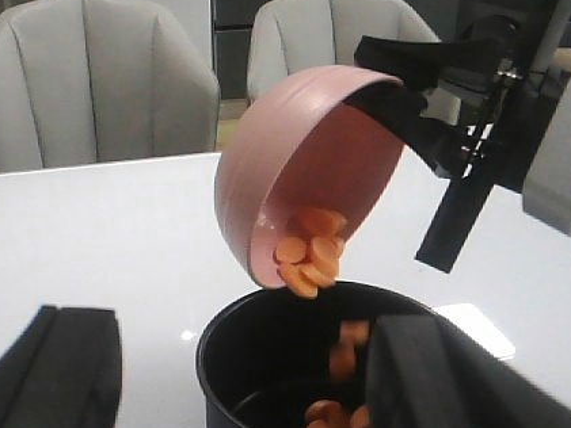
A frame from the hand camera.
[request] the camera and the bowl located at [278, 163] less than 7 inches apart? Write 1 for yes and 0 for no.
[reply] 0
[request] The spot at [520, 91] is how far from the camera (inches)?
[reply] 12.3 inches
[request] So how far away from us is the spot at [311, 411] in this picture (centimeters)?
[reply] 46.0 centimeters
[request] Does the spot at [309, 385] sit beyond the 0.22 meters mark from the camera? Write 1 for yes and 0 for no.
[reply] 1
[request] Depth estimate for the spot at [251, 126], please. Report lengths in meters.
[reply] 0.326 meters
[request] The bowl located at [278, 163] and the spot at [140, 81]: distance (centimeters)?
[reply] 113.5 centimeters
